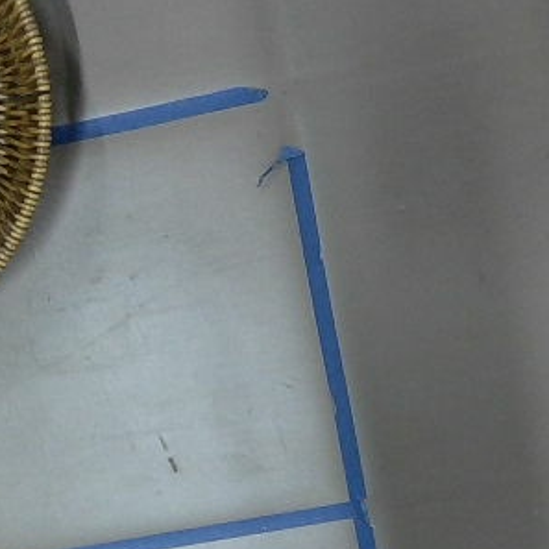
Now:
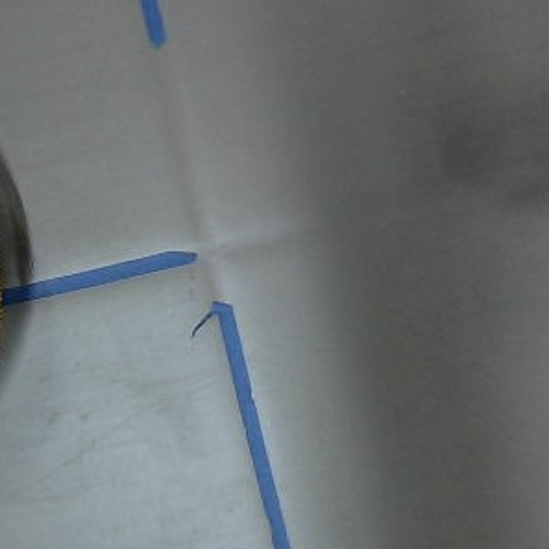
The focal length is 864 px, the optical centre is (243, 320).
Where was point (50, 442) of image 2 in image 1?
[95, 304]
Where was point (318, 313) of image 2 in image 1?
[401, 162]
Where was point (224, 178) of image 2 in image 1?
[303, 3]
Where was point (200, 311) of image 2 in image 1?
[268, 157]
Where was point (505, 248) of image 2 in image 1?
out of view
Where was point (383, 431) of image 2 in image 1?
[466, 300]
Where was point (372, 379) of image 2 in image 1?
[457, 240]
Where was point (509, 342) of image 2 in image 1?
out of view
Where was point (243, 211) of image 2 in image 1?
[322, 42]
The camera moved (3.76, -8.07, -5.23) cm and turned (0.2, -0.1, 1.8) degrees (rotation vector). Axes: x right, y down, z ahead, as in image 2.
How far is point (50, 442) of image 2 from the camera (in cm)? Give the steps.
Match in image 1: (95, 304)
Lens distortion: small
With the camera's turn undone = (95, 304) rotated by (-0.2, 0.1, -1.8) degrees = (96, 312)
Disparity in y = 312 - 442 = -130 px
Pixels from centre = 312 - 320 = -8 px
Depth = (focal length * move down - pixels from centre * move ahead) / disparity = (864 * (-8.07) - (-8) * (-5.23)) / (-130) = (-6972.48 - 41.84) / (-130) = -7014.32 / (-130) = 54.0 cm
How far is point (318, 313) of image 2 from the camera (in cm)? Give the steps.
Match in image 1: (401, 162)
Lens distortion: small
With the camera's turn undone = (401, 162) rotated by (-0.2, 0.1, -1.8) degrees = (397, 160)
Disparity in y = 160 - 313 = -153 px
Pixels from centre = 160 - 320 = -160 px
Depth = (focal length * move down - pixels from centre * move ahead) / disparity = (864 * (-8.07) - (-160) * (-5.23)) / (-153) = (-6972.48 - 836.8) / (-153) = -7809.28 / (-153) = 51.0 cm
